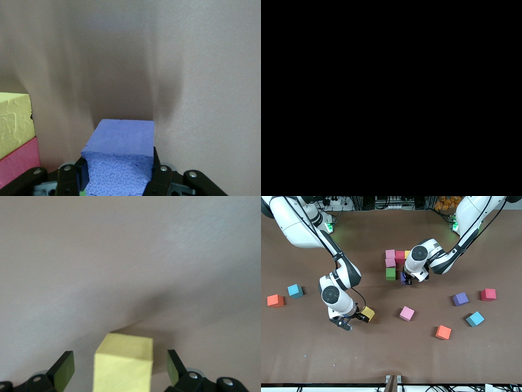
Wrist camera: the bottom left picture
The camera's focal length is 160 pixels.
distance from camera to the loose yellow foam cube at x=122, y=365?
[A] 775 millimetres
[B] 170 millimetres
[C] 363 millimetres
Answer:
[B]
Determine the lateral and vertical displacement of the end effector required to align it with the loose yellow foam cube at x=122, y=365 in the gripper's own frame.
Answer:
1 millimetre to the right, 18 millimetres down
